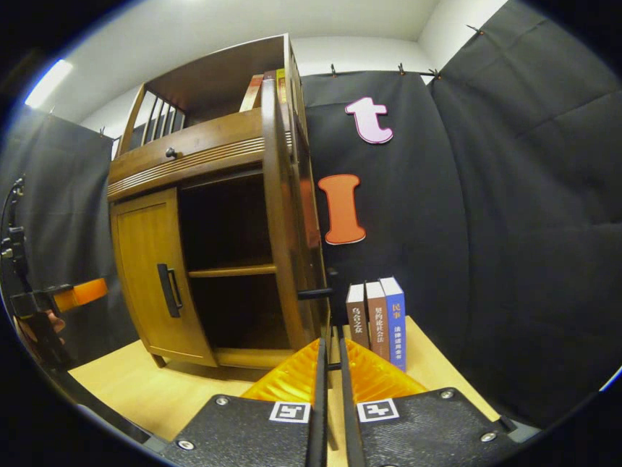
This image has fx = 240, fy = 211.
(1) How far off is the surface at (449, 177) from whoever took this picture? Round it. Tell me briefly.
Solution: About 33 in.
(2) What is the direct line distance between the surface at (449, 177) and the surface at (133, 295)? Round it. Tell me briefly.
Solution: Best guess: 49 in.
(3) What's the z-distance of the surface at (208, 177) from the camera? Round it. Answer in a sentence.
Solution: That's 18 in.
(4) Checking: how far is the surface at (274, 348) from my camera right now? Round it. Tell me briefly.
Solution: Somewhere near 23 in.
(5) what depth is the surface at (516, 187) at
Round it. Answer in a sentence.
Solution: That's 22 in.
